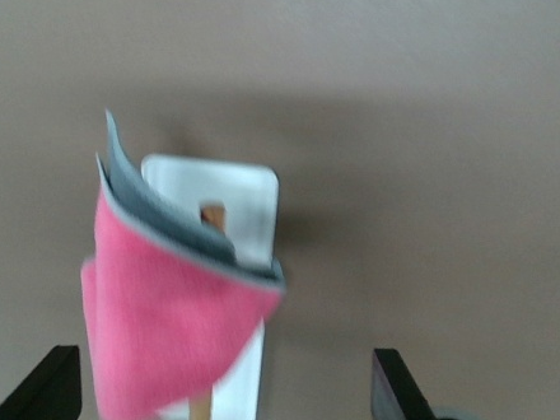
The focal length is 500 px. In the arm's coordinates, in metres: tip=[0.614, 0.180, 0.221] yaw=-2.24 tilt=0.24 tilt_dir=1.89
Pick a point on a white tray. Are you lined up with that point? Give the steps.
White tray: pixel (192, 183)
Where the gripper would land: (285, 169)
Offset right in the image ≈ -0.071 m
Offset up in the image ≈ -0.012 m
Image right, in the arm's axes = (cos(yaw), sin(yaw)) = (cos(-2.24), sin(-2.24)) = (-0.620, -0.784)
Image up, in the arm's axes = (-sin(yaw), cos(yaw)) = (0.784, -0.620)
Move = offset right · image right + offset up · image up = -0.071 · (-0.620, -0.784) + (-0.012) · (0.784, -0.620) = (0.035, 0.063) m
Goal = tip + move = (0.614, 0.180) + (0.035, 0.063) = (0.649, 0.243) m
Distance to move = √(0.035² + 0.063²) = 0.072 m
Lined up (within 0.02 m)? 0.072 ≥ 0.02, so no
